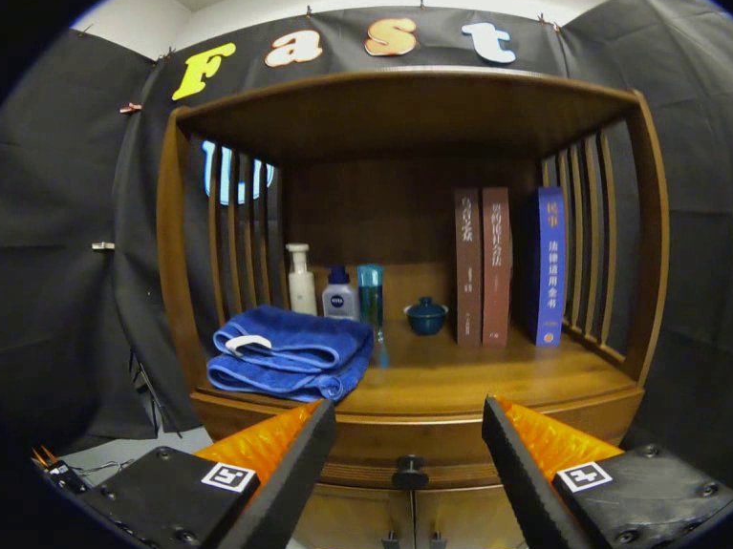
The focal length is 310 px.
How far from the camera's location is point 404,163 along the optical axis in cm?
58.1

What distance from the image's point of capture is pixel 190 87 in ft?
3.29

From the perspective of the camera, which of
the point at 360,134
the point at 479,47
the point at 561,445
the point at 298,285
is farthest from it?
the point at 479,47

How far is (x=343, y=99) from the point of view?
30.1cm

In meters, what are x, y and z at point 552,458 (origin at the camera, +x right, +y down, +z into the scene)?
(0.057, 0.070, 0.070)

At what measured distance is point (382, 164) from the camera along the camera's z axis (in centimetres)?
58.9

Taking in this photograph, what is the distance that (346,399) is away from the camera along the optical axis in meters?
0.32

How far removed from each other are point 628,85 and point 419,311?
117.3 cm

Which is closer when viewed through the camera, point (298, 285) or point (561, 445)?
point (561, 445)

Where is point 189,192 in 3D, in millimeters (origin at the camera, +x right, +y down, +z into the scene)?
(-700, -358, 1039)

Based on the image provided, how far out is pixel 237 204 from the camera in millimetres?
454

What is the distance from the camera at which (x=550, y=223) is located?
0.38m

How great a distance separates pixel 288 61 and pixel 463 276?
1.28 meters

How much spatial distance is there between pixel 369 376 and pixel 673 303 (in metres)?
0.80

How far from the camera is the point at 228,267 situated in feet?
1.51

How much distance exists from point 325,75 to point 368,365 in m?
0.40

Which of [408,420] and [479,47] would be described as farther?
[479,47]

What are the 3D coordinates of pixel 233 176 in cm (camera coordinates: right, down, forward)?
(-21.5, -17.5, 44.3)

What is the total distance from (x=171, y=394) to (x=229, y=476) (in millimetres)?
1492

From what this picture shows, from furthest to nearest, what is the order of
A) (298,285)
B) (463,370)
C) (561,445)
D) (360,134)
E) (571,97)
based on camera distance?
1. (298,285)
2. (360,134)
3. (463,370)
4. (571,97)
5. (561,445)

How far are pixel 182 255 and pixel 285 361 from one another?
0.19m

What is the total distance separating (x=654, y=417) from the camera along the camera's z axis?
503 mm

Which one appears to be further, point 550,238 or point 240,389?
point 550,238
